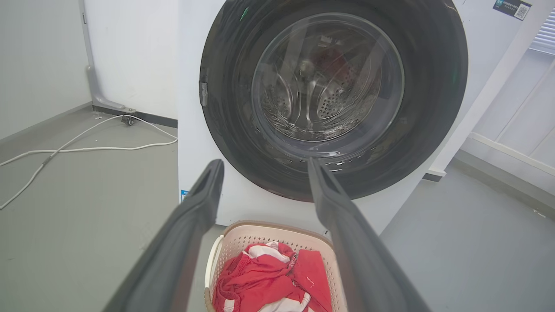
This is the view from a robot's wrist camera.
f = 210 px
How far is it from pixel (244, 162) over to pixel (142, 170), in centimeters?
Approx. 58 cm
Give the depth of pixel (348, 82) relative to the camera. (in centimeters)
Approx. 47 cm
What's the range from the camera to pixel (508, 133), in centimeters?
Approx. 132 cm
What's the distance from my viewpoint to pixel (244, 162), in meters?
Approx. 0.48 m
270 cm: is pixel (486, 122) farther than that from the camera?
No
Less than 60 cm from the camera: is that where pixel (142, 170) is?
No
